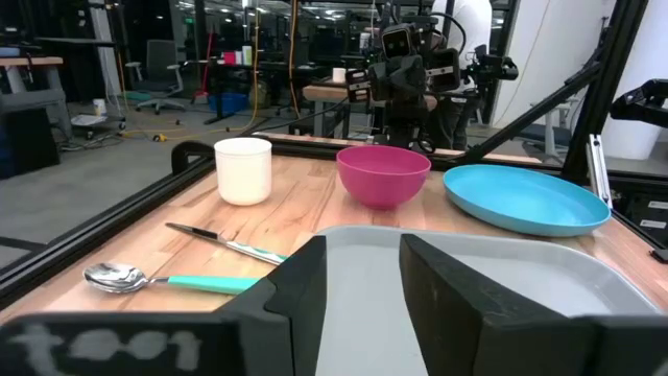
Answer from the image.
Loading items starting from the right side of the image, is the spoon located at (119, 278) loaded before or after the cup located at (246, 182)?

after

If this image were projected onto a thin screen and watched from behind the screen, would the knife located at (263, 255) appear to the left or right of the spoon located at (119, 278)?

left

